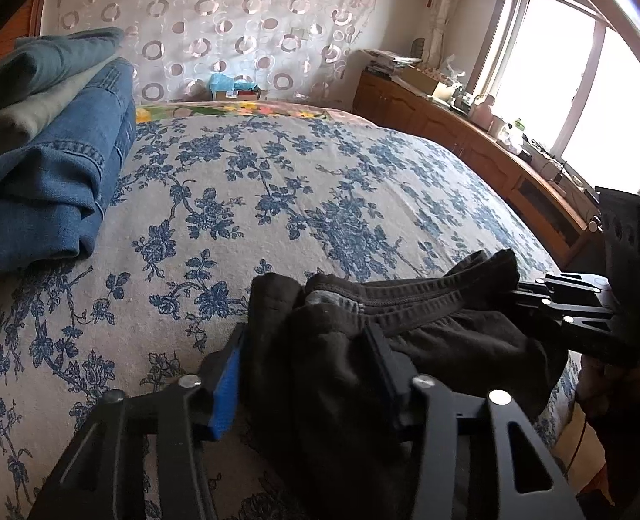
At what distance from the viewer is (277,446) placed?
0.284 feet

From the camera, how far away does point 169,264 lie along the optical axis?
0.449 ft

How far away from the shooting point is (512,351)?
0.398ft

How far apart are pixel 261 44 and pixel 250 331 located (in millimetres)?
1951

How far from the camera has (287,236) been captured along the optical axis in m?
0.177

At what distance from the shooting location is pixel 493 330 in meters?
0.137

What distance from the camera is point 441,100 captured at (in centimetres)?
138.9

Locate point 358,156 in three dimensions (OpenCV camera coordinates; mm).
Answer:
(46, -122, 300)

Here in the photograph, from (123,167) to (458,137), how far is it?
1.552 metres

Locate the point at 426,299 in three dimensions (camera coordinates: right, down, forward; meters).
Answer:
(0.063, 0.023, 0.149)

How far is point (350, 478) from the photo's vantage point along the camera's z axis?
70 mm

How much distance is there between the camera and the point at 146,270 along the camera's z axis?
129mm

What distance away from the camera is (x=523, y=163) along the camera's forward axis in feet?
3.488

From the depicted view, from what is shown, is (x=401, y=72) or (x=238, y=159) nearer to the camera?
(x=238, y=159)

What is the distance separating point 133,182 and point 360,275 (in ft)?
0.632

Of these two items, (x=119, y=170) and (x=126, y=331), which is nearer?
(x=126, y=331)

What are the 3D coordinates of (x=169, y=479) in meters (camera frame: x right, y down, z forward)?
(-0.031, 0.047, 0.036)

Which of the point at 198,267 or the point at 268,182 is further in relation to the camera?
the point at 268,182

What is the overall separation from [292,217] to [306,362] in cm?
11.8

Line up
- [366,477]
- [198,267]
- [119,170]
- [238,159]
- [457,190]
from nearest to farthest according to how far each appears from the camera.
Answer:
[366,477]
[198,267]
[119,170]
[238,159]
[457,190]

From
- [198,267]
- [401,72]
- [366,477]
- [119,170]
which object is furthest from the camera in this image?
[401,72]

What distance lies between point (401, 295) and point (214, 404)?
0.115m

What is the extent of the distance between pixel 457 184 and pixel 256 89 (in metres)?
1.641
